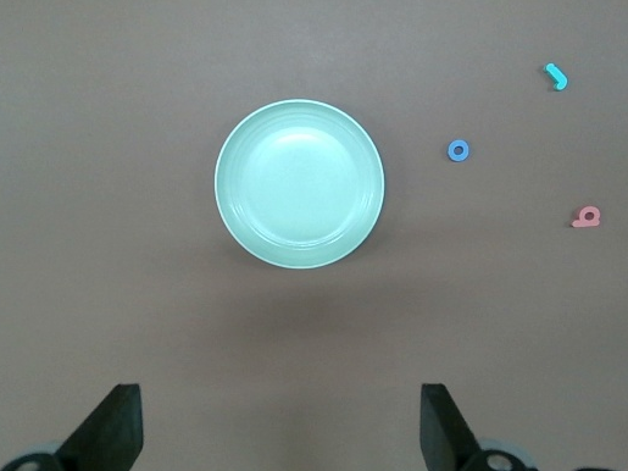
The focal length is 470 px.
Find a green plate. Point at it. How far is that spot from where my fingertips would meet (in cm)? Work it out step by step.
Where the fingertips would meet: pixel (282, 393), depth ≈ 16.4 cm
Green plate: pixel (299, 182), depth ≈ 57.1 cm
Ahead = object depth - fingertip depth = 57.1 - 16.4 = 40.7 cm
Right of the fingertips ≈ -0.5 cm
Down from the fingertips ≈ -10.2 cm
Straight-line distance = √(ahead² + right² + down²) = √(40.7² + (-0.5)² + (-10.2)²) = 42.0 cm
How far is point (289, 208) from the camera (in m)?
0.58
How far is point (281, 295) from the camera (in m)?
0.60
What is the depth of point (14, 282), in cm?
60.5
